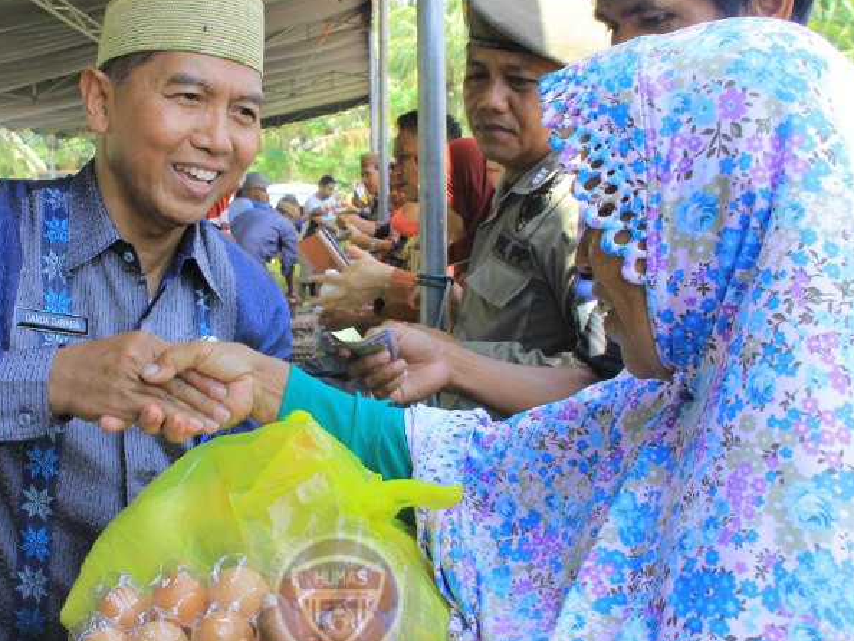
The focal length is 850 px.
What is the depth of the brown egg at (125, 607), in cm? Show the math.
Opposite edges: (100, 598), (141, 619)
Actual size ≈ 6.7 cm
Apparent size = √((141 − 100)² + (619 − 598)²) = 46 px
Depth = focal length × actual size / apparent size = 850 × 6.7 / 46 = 123.8 cm
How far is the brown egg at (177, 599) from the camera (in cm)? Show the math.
Opposite edges: (161, 580), (198, 617)
Actual size ≈ 7.6 cm
Apparent size = √((198 − 161)² + (617 − 580)²) = 52 px
Depth = focal length × actual size / apparent size = 850 × 7.6 / 52 = 124.2 cm
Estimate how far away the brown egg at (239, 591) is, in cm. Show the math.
Opposite edges: (213, 578), (263, 600)
Actual size ≈ 7.8 cm
Apparent size = √((263 − 213)² + (600 − 578)²) = 55 px
Depth = focal length × actual size / apparent size = 850 × 7.8 / 55 = 120.5 cm
